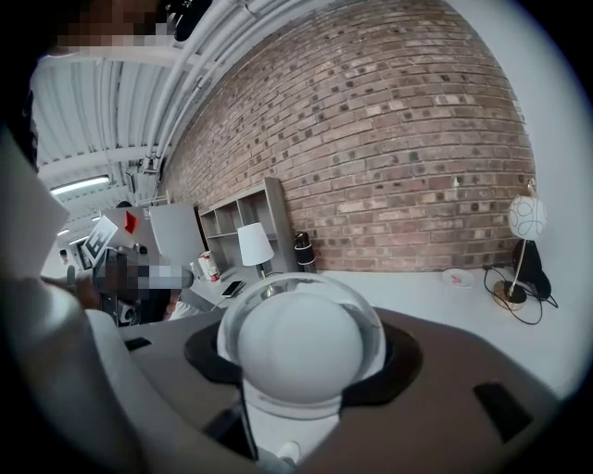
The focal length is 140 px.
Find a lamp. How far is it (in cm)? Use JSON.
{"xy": [256, 249], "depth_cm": 61.2}
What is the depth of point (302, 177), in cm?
72.1
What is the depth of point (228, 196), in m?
1.104
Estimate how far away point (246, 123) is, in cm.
80.1
